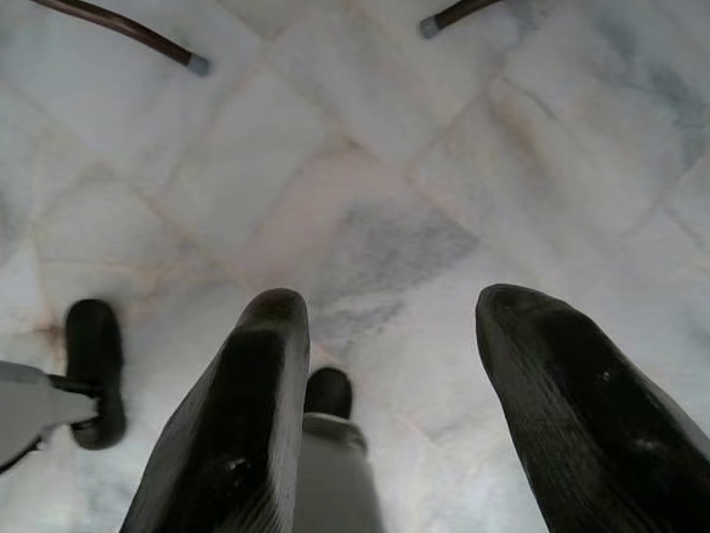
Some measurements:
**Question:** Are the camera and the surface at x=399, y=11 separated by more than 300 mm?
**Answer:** yes

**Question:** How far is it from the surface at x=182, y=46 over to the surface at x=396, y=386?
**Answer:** 572 mm

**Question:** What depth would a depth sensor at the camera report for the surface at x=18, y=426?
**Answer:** 407 mm

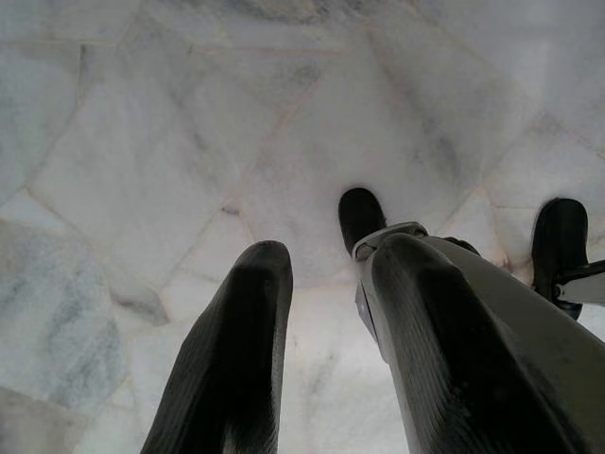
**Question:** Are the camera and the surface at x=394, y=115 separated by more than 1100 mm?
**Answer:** no

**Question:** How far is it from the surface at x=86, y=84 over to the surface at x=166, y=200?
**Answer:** 245 mm

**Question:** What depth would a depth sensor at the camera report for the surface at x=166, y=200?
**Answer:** 667 mm

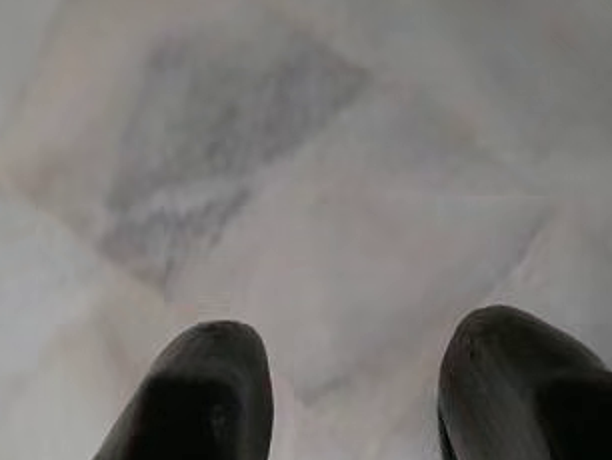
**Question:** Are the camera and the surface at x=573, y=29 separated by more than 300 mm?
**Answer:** yes

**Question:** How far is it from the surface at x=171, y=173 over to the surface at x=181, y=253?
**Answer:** 68 mm

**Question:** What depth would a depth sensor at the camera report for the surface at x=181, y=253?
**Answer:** 677 mm

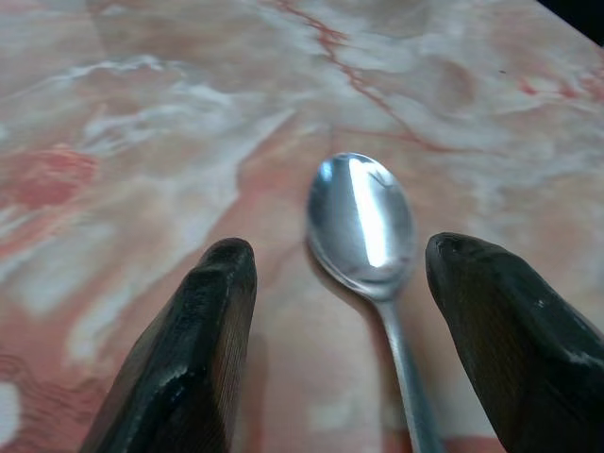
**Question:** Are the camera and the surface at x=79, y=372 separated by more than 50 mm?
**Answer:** yes

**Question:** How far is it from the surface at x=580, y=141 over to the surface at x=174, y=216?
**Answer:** 200 mm

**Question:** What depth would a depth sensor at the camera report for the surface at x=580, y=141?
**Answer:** 191 mm

